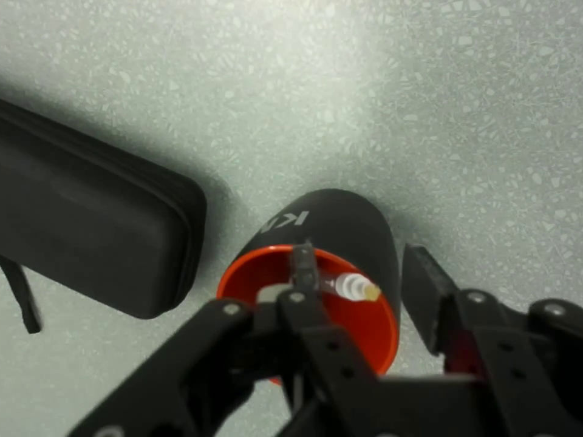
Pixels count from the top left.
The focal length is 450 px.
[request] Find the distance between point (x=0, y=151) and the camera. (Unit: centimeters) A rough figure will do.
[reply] approximately 25 cm
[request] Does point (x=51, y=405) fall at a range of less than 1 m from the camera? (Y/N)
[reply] Y
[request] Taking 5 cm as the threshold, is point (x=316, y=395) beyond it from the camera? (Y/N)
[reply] Y
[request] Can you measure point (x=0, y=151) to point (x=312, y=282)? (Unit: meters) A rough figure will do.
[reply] approximately 0.22 m
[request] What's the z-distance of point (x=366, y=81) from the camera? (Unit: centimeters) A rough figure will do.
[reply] approximately 24 cm
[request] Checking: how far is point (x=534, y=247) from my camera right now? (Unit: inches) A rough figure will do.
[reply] approximately 10 in
